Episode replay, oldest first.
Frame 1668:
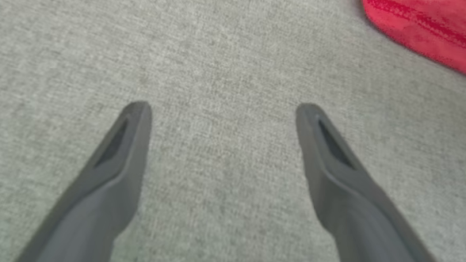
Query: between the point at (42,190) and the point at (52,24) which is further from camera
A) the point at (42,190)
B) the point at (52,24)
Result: B
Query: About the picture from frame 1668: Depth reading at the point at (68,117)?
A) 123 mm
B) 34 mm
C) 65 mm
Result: A
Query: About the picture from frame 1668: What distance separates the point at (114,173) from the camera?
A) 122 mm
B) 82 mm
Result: B
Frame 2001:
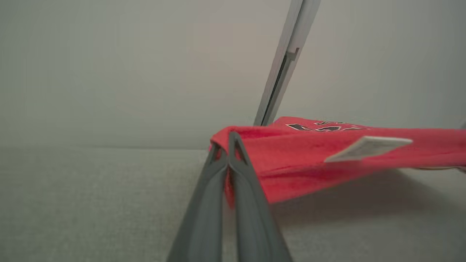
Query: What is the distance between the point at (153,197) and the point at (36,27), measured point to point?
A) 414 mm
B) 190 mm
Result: A
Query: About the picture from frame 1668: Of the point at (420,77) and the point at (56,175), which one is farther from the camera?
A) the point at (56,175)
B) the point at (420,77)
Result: B
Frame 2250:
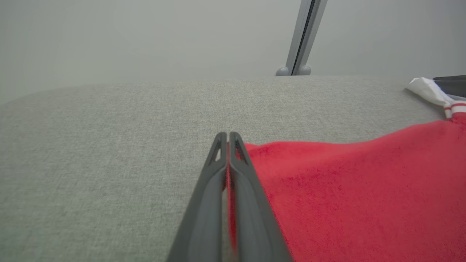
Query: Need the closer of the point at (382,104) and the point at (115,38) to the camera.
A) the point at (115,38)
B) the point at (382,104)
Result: B
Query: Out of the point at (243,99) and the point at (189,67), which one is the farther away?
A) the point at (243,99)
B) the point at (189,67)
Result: B
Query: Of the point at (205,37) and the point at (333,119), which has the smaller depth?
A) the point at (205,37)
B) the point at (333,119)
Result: B
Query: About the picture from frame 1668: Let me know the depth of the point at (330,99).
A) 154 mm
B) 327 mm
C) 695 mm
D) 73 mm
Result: A
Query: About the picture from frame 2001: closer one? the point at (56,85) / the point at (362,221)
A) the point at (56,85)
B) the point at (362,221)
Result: B
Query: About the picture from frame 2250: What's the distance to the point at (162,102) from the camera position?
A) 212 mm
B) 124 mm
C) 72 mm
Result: A
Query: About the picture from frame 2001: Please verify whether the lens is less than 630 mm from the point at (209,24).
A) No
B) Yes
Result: B
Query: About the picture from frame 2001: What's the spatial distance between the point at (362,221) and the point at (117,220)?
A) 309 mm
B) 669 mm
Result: A
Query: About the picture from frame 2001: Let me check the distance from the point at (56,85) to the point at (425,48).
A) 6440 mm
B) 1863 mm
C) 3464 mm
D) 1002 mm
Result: D
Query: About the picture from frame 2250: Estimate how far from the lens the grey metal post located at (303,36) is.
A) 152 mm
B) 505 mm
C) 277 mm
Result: B
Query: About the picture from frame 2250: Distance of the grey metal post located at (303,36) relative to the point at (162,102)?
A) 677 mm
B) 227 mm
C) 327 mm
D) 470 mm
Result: D
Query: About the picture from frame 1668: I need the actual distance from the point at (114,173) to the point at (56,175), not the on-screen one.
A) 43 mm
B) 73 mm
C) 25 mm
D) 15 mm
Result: A
